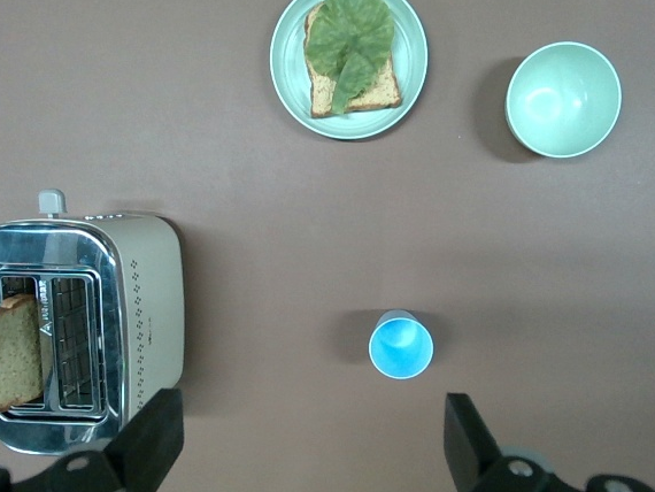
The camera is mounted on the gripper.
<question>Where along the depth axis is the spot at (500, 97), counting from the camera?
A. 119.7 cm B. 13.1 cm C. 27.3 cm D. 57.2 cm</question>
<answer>D.</answer>
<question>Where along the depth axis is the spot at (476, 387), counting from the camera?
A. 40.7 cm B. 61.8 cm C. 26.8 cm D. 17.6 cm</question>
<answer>B.</answer>
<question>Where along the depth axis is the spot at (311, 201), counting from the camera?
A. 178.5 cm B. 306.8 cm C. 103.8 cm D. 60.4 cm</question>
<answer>D.</answer>
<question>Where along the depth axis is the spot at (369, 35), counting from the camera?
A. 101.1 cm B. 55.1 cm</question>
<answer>B.</answer>
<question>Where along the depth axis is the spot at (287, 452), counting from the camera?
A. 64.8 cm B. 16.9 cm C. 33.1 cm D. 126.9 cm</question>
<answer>A.</answer>
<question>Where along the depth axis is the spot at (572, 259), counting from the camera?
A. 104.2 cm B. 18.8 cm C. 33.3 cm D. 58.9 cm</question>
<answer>D.</answer>
